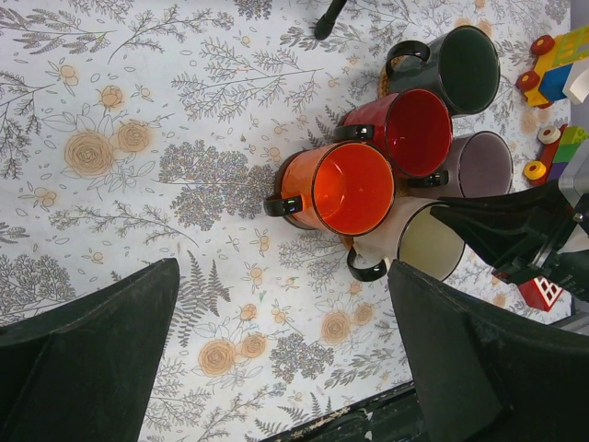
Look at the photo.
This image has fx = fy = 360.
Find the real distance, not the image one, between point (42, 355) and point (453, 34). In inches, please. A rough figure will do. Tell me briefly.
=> About 17 inches apart.
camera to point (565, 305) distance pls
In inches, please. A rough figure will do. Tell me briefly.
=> 26 inches.
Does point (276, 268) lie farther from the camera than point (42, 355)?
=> yes
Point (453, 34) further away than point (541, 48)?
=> no
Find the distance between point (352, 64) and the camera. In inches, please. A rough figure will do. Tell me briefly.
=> It's roughly 17 inches from the lens.
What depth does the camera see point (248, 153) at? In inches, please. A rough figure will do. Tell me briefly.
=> It's about 15 inches away.
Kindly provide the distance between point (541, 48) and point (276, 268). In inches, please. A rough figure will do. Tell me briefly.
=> Looks like 20 inches.
